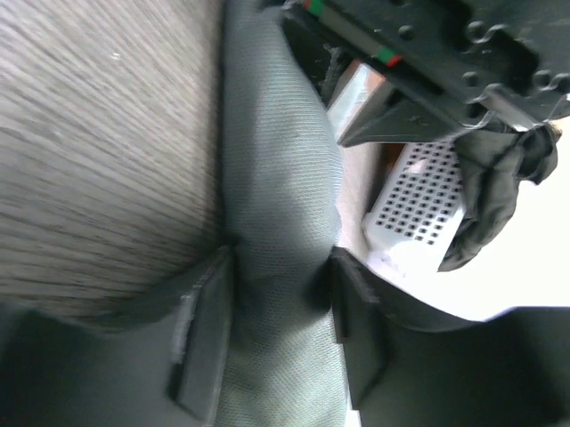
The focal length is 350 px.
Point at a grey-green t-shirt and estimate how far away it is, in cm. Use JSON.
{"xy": [280, 178], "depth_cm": 12.3}
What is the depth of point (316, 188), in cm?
12.7
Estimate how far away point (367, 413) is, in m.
0.088
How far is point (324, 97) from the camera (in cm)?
14.2
